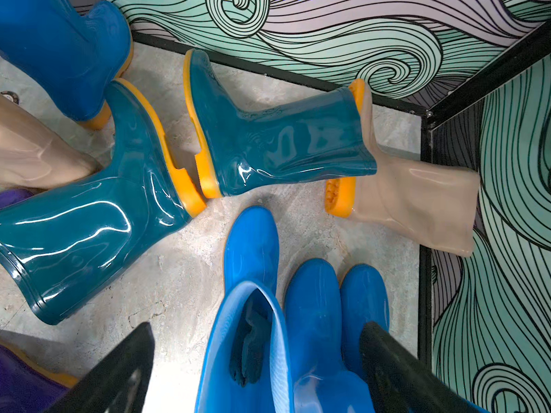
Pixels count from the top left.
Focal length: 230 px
fingertip approach distance the standing bright blue boot located at <252, 250> ... 230 millimeters.
the standing bright blue boot located at <252, 250> sideways distance from gripper ... Left 2 millimeters.
